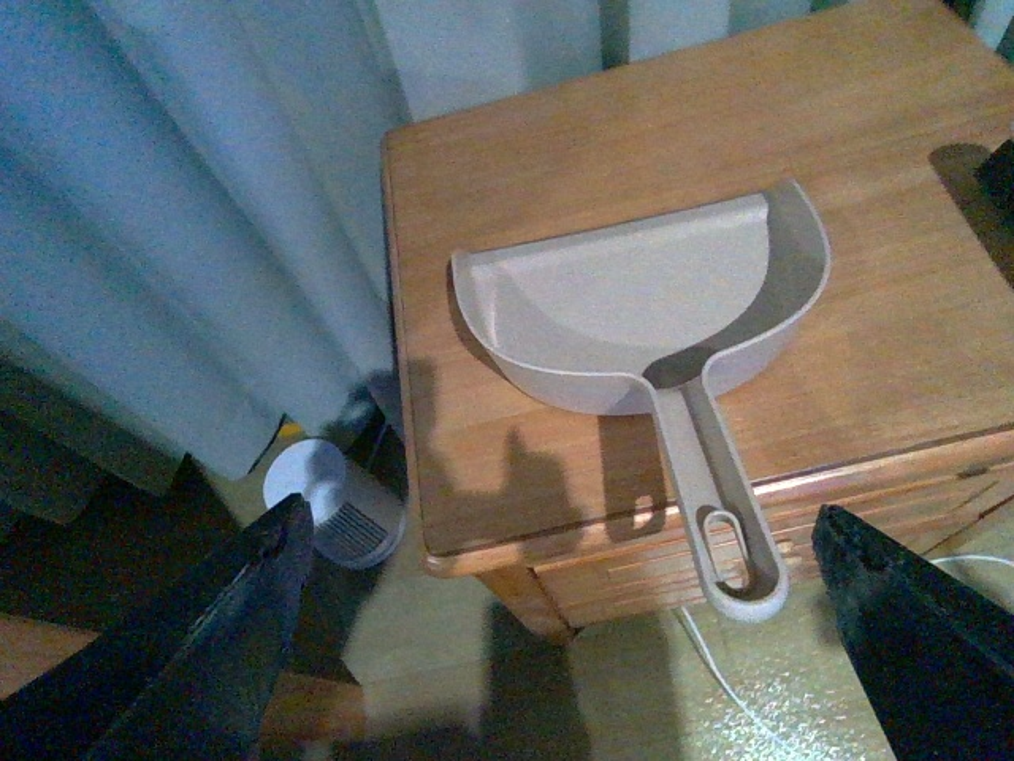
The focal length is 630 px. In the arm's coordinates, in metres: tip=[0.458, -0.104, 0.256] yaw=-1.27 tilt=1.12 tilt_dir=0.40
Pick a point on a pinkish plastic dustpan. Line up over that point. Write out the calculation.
Pinkish plastic dustpan: pixel (634, 303)
Spot straight below the gripper: (613, 712)
Offset right in the image: about 0.034 m
Offset up in the image: about 0.240 m
Image right, in the arm's axes = (cos(yaw), sin(yaw)) = (cos(-1.27), sin(-1.27)) = (0.296, -0.955)
Image up, in the arm's axes = (-sin(yaw), cos(yaw)) = (0.955, 0.296)
Move = offset right * image right + offset up * image up = 0.034 * (0.296, -0.955) + 0.240 * (0.955, 0.296) = (0.239, 0.039) m
Target = tip + move = (0.458, -0.104) + (0.239, 0.039) = (0.697, -0.065) m
Distance to move = sqrt(0.239^2 + 0.039^2) = 0.242 m
Lined up to begin with (within 0.02 m)? 0.242 >= 0.02, so no
